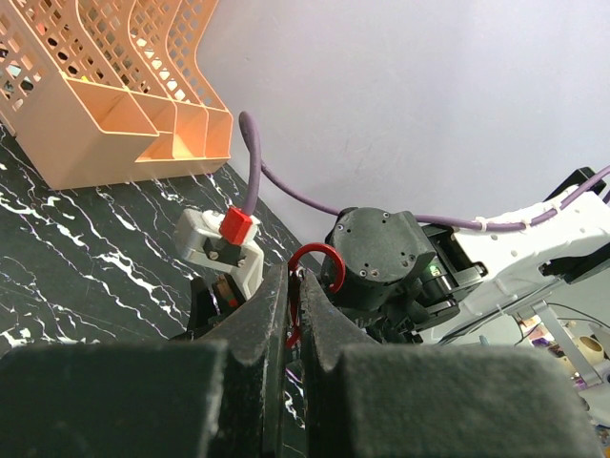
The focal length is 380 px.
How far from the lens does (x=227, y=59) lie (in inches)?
27.34

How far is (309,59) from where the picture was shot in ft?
2.230

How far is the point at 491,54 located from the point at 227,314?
25.45 inches

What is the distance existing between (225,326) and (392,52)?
68.8 centimetres

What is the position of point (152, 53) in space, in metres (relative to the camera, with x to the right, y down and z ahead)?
(-0.225, -0.275, 0.573)

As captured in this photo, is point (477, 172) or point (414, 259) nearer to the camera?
point (414, 259)

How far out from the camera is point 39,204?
1.123 ft

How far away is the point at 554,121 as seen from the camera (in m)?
0.656

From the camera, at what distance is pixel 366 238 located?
244mm

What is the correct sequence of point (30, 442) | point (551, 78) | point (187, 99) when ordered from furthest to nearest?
point (551, 78), point (187, 99), point (30, 442)

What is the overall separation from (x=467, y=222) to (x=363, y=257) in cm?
15.8

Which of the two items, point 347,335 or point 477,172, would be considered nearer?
point 347,335

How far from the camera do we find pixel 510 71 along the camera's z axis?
63.6cm

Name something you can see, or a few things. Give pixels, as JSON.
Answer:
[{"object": "keyring", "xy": [314, 247]}]

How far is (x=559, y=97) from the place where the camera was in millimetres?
638

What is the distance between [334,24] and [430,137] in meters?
0.269

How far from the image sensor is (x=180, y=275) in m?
0.439

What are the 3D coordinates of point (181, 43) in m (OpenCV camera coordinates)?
(-0.195, -0.315, 0.621)
